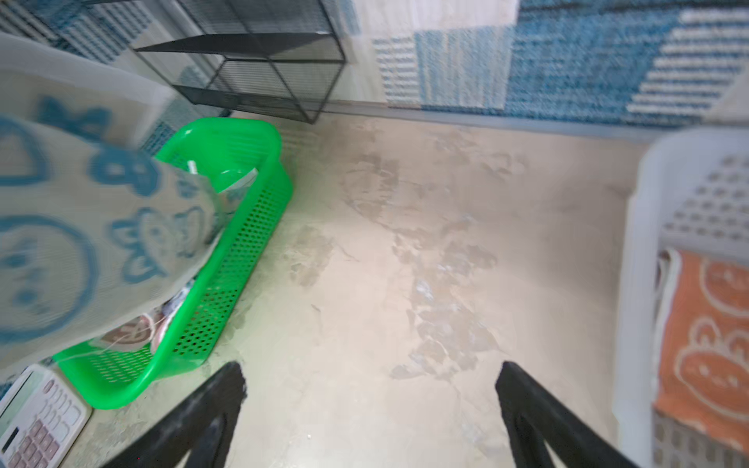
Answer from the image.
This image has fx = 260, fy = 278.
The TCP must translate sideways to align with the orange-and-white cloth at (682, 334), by 10.0 inches right.
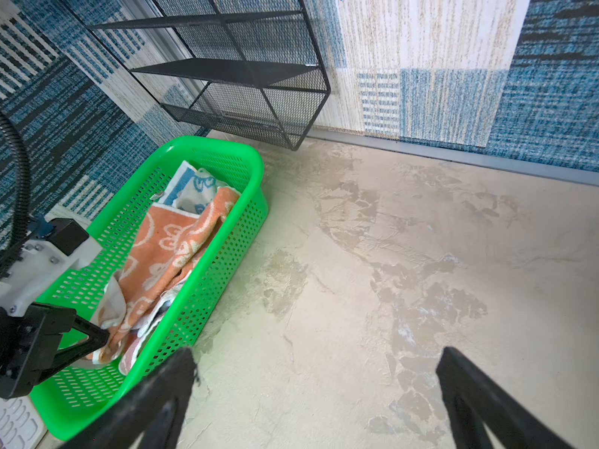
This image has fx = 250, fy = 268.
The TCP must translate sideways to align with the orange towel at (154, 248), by 9.2 inches left.
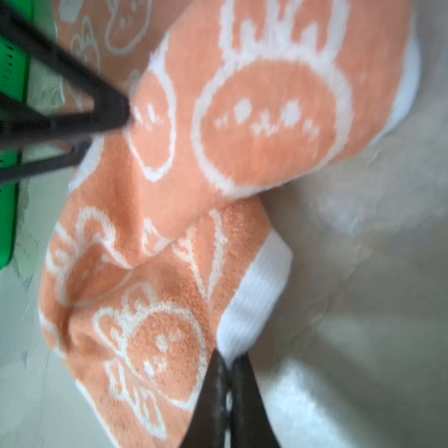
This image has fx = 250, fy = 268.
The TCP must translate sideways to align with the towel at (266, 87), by 0.5 inches right.
